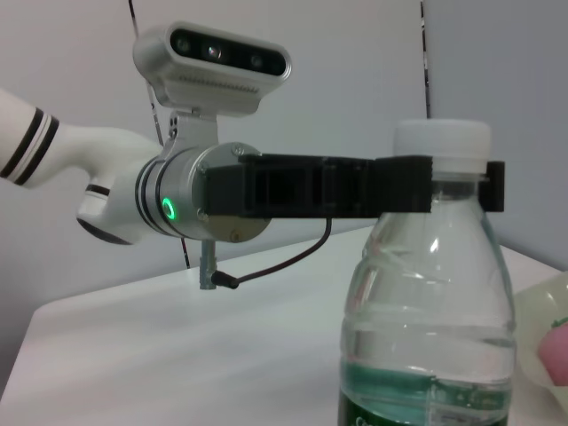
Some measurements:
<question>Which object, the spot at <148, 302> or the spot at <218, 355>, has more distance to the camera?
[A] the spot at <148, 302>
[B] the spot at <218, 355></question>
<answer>[A] the spot at <148, 302></answer>
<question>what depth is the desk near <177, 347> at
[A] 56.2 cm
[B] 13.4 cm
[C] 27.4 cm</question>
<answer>[A] 56.2 cm</answer>
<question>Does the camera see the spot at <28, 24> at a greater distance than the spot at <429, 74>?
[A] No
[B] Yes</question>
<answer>[A] No</answer>
